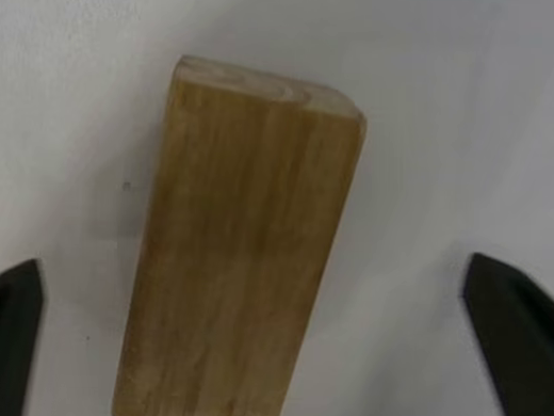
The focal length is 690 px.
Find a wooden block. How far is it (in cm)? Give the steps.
Pixel: (260, 150)
Opposite edges: (144, 237), (321, 277)
Size in pixels = √((321 - 144)² + (277 - 237)²) = 181 px
Physical size ≈ 2.9 cm
Depth = focal length × physical size / size in pixels = 690 × 2.9 / 181 = 11.1 cm
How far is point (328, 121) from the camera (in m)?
0.101
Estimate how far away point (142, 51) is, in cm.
12.0
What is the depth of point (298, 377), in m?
0.149
